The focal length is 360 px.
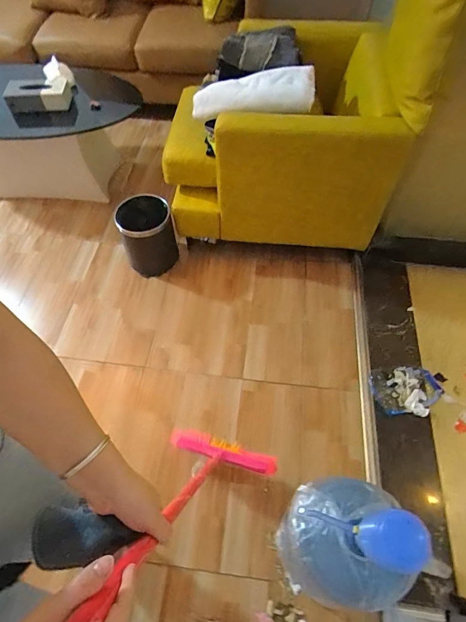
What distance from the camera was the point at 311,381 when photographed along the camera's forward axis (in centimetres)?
131.6

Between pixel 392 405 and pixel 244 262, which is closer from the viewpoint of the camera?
pixel 392 405

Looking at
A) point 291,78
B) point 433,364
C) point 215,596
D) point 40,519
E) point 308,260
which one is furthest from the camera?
point 308,260

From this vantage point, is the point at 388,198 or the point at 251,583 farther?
the point at 388,198

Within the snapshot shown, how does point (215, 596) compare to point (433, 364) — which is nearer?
point (215, 596)

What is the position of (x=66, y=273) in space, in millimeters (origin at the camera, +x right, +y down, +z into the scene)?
(-722, -162, 1572)

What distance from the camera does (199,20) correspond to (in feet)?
5.331

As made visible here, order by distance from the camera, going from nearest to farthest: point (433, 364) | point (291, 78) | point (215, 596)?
point (215, 596)
point (291, 78)
point (433, 364)

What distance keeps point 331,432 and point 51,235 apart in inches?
57.70

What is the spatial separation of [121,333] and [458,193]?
4.617ft

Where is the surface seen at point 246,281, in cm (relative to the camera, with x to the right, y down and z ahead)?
(5.9, -13.1, 160.2)

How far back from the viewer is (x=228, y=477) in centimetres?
117.4

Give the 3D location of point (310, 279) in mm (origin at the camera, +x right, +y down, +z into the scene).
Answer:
(332, -134, 1554)

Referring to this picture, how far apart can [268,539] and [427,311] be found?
3.334ft

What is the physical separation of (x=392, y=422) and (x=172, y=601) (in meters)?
0.862

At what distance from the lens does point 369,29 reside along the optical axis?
1.194m

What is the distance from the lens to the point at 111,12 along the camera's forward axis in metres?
1.711

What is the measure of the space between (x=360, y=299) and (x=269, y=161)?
0.646 meters

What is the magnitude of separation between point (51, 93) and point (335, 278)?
54.78 inches

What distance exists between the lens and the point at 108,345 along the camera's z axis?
55.31 inches

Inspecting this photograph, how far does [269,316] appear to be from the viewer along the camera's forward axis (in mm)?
1462

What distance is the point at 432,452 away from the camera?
118.1 centimetres

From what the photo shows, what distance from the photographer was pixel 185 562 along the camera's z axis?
104.8cm
